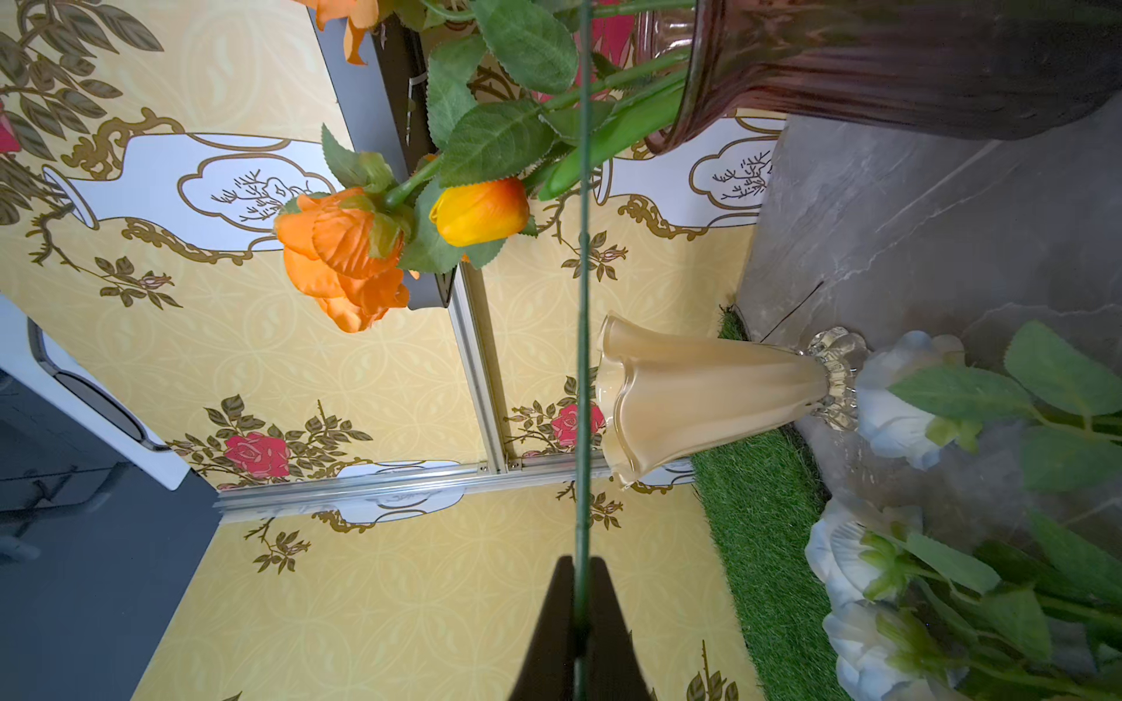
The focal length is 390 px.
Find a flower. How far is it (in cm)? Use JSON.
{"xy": [481, 212], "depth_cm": 17.1}
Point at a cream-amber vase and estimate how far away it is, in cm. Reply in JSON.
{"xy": [687, 395], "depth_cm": 30.8}
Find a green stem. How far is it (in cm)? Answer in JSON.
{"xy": [426, 171], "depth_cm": 19.7}
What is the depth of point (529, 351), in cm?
64.7
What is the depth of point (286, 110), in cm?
40.6
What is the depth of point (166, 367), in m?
0.60
